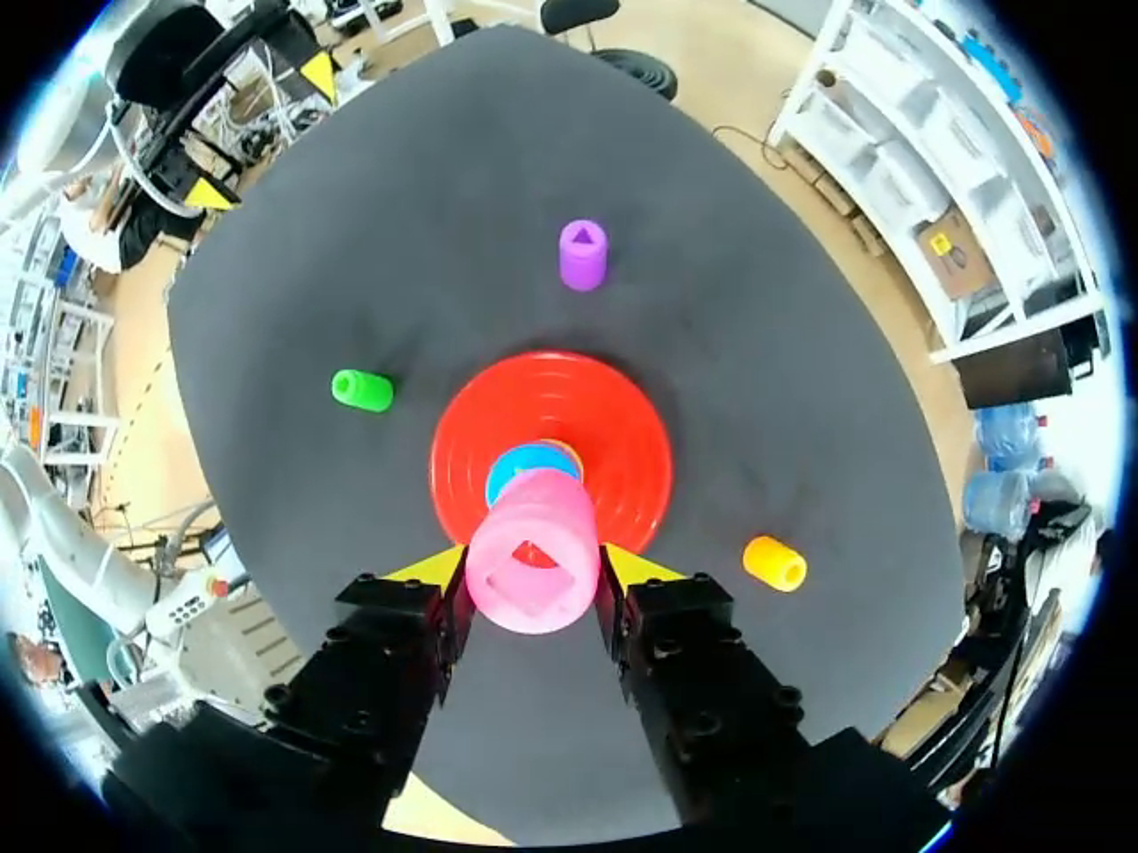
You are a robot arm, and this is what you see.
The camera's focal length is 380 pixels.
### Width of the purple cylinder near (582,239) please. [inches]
about 1.2 in

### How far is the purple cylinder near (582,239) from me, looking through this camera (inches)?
about 9.2 in

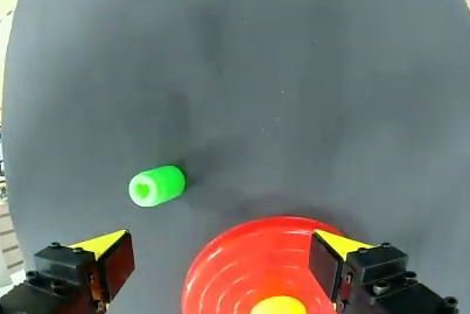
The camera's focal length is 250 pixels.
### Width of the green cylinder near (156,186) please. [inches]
about 1.0 in

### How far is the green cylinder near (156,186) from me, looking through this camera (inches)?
about 6.1 in

